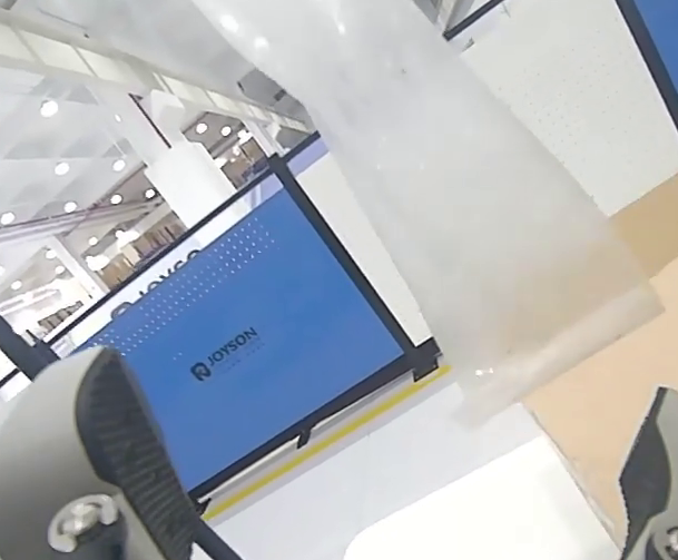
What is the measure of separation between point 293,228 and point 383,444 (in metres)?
1.018

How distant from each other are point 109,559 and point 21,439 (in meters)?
0.028

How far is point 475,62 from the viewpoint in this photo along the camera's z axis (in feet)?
7.263

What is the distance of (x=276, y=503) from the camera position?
2.210 metres

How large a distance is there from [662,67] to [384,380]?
1.763 m

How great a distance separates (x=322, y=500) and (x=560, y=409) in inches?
75.66

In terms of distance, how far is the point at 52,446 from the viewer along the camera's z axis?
0.088 meters

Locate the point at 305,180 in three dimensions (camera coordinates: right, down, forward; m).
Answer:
(-0.137, -0.418, 2.380)

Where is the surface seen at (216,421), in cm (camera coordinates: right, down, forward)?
(-61.3, 70.3, 264.5)

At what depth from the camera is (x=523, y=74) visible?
220.0 cm

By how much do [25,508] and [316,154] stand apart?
2.363 meters

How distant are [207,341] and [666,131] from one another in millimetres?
2195

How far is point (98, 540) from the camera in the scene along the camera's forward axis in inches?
3.07

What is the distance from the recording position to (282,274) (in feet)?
8.097

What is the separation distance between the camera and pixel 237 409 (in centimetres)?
262.5

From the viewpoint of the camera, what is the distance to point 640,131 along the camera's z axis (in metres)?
2.190

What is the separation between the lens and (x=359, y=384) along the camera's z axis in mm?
2551

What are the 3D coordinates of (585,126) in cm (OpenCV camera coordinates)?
(100.8, -63.4, 221.2)
